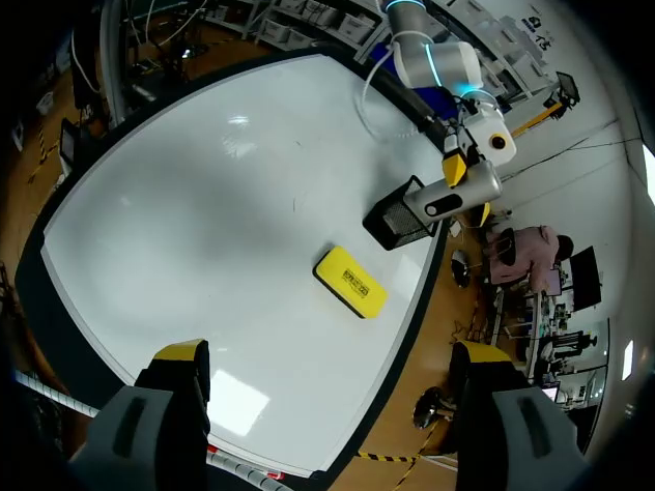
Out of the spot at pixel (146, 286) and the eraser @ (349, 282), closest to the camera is the spot at pixel (146, 286).
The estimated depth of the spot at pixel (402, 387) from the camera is 46.5 inches.
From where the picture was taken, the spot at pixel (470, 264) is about 75.9 inches away.
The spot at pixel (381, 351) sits 12.1 inches from the camera.
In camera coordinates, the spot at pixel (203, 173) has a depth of 10.4 inches.
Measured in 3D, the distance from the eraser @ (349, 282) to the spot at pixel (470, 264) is 86.4 inches.
